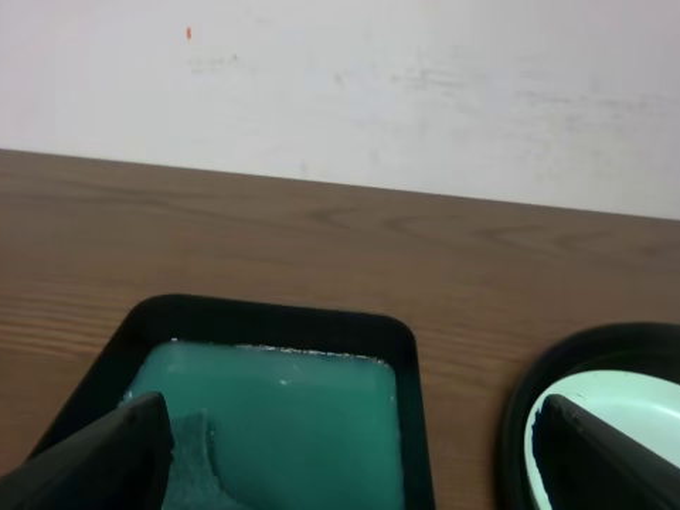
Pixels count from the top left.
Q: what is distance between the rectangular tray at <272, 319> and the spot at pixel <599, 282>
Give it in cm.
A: 33.7 centimetres
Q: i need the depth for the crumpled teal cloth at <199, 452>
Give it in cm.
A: 24.1 centimetres
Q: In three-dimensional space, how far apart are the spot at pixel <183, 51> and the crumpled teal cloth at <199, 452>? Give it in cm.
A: 44.2 centimetres
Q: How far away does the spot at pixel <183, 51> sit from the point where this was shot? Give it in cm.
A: 51.7 centimetres
